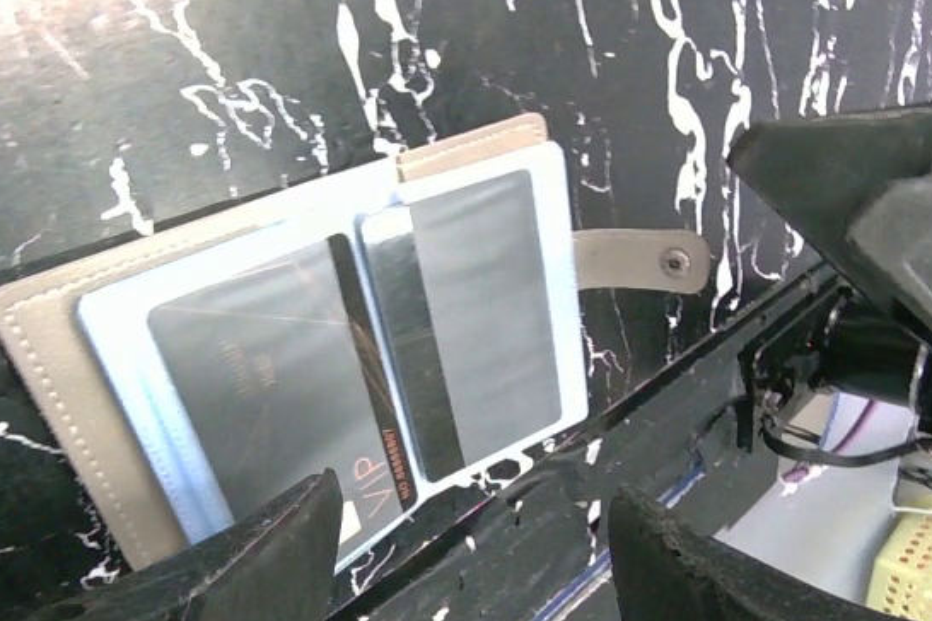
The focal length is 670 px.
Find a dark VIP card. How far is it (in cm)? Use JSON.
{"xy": [270, 350], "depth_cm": 15.8}
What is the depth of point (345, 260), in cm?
16.6
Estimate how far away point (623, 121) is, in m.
0.24
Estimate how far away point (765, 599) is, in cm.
8.2
